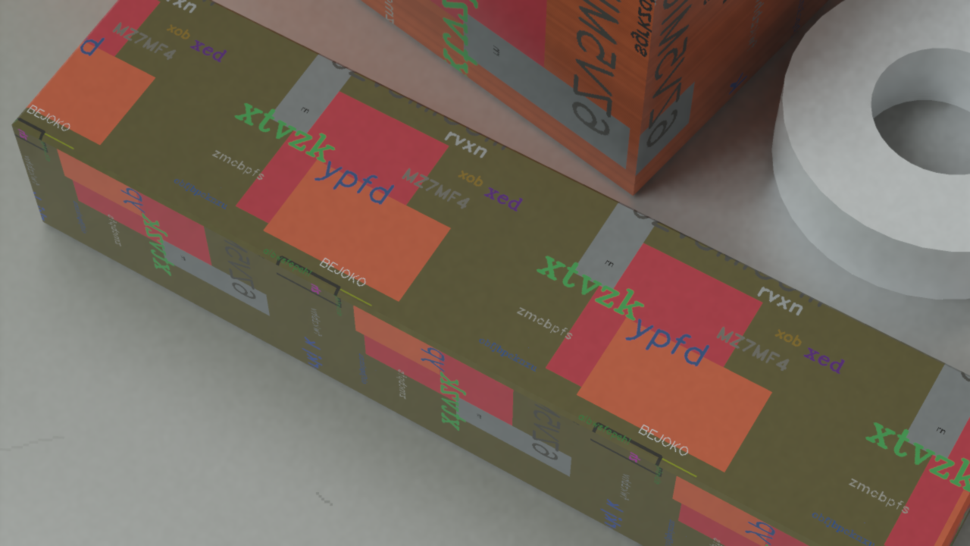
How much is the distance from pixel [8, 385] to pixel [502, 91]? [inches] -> 4.8
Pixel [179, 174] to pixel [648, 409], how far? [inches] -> 4.0
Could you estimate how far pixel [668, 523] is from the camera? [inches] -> 16.1
